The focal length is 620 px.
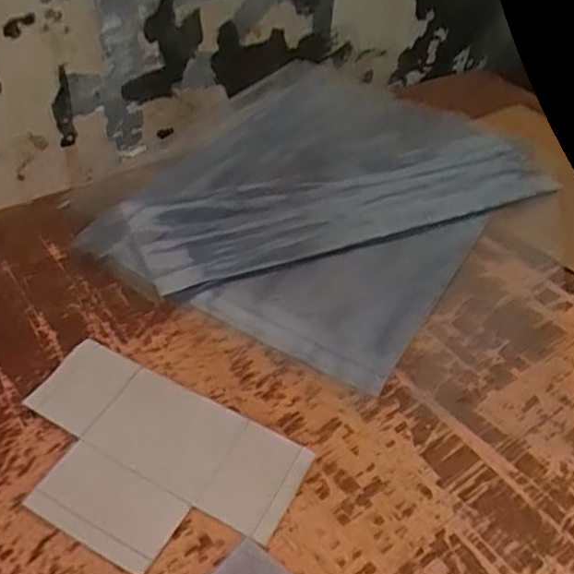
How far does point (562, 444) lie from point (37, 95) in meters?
0.783

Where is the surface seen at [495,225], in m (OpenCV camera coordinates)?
(0.183, -0.054, 0.545)

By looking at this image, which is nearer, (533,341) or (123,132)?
(533,341)

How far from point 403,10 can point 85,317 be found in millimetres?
989

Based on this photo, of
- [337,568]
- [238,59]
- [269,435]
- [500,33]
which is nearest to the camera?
[337,568]

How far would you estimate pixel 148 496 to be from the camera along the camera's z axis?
1.108 feet

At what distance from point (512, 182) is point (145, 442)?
16.01 inches

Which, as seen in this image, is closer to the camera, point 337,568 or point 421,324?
point 337,568

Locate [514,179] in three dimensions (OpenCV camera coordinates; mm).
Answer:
(212, -100, 577)

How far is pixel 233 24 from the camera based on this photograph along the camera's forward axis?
952 mm

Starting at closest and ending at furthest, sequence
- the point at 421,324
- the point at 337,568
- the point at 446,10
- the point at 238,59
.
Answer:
the point at 337,568
the point at 421,324
the point at 238,59
the point at 446,10

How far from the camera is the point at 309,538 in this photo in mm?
331

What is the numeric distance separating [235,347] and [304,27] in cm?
79.4

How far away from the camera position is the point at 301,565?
0.320 meters

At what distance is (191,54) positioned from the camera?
3.078 feet

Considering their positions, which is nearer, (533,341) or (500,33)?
(533,341)

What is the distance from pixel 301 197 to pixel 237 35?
0.541 m

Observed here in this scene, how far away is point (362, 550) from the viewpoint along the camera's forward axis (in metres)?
0.327

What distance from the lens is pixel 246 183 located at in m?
0.555

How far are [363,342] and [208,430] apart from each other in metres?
0.128

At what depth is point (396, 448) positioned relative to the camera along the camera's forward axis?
37.7cm

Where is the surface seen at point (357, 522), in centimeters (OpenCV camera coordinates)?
(3.9, 12.9, 33.9)

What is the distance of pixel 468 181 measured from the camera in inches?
22.37
